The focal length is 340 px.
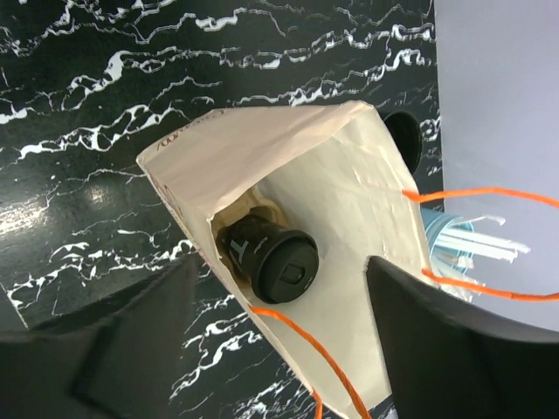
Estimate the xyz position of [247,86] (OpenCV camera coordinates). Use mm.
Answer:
(-45, -160, 432)

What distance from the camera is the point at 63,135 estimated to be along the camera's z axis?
1.117ft

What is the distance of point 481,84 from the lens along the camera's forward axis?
560mm

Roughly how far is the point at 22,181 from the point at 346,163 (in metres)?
0.311

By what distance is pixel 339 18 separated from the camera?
482 millimetres

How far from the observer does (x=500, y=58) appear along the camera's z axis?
0.522 metres

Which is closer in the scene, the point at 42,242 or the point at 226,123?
the point at 226,123

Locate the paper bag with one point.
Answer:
(349,218)

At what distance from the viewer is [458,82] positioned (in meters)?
0.590

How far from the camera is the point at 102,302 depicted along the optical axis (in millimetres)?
88

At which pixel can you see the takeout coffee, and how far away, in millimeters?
(278, 262), 352 millimeters

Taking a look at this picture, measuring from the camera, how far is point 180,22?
375 mm

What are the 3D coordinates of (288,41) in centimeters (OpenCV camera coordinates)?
(0.8, -22.6, 44.8)

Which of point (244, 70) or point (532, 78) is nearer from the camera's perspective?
point (244, 70)

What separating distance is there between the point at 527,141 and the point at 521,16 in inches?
7.15

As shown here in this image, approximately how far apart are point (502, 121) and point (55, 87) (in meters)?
0.623

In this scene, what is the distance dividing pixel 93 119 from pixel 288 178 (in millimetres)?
212

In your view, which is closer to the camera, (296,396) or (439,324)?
(439,324)

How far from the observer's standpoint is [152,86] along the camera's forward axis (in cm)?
37.4
